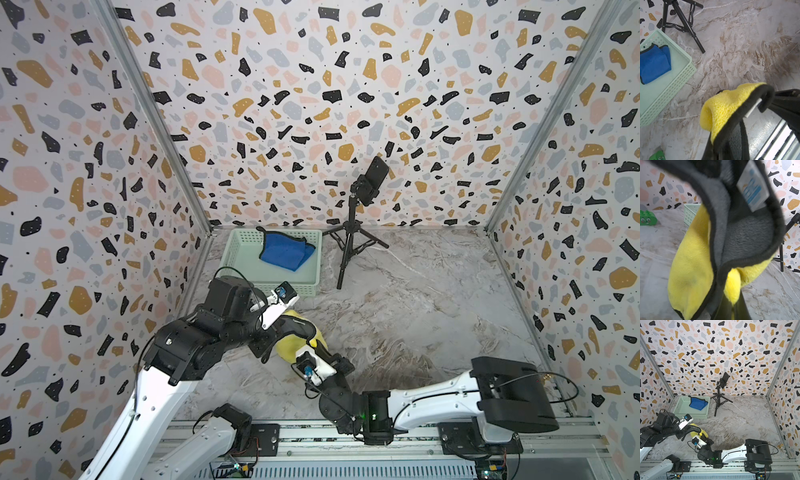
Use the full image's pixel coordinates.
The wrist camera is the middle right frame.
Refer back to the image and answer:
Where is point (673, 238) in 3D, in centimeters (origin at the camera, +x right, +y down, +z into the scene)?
(-17.6, -0.7, 37.8)

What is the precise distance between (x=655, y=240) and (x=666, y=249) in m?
0.051

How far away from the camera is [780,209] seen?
0.187ft

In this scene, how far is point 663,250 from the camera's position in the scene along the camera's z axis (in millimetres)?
325

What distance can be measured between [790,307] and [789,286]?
123 millimetres

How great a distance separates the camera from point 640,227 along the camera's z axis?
35.7cm

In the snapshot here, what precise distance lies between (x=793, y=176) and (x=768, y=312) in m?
0.647

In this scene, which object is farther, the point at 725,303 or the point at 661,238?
the point at 661,238

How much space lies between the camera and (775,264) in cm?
53.1

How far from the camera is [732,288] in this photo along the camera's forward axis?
0.223ft

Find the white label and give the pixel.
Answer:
[754, 190]

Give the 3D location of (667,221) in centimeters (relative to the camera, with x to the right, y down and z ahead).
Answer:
(-22.9, -7.8, 43.8)

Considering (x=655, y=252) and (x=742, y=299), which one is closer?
(x=742, y=299)

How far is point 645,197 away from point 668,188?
0.112 meters

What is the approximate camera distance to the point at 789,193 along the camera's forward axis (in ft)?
1.581

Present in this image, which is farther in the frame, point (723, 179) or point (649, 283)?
point (649, 283)

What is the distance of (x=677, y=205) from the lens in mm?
619

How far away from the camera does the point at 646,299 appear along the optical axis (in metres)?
0.222
